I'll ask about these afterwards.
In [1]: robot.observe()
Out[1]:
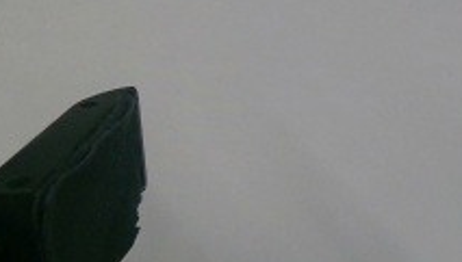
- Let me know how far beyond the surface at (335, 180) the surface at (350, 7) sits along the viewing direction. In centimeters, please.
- 8.9 cm
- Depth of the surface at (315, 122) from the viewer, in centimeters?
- 21.7 cm
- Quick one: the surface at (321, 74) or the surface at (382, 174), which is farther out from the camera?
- the surface at (321, 74)
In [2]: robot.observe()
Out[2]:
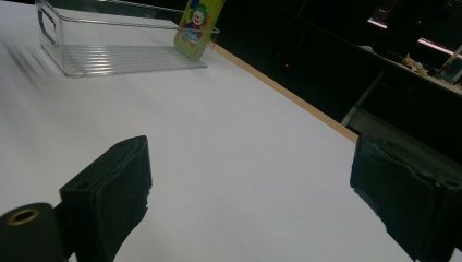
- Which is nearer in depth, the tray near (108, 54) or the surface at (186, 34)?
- the tray near (108, 54)
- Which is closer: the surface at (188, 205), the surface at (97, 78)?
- the surface at (188, 205)
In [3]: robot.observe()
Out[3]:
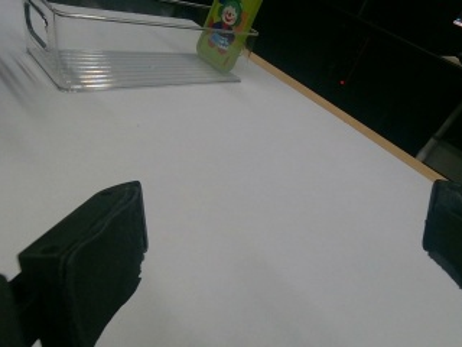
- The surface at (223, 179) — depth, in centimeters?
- 28.0 cm
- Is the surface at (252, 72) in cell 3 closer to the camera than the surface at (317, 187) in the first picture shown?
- no
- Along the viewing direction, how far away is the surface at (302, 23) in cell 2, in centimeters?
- 111.2 cm
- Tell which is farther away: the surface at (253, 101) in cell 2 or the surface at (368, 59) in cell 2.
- the surface at (368, 59) in cell 2
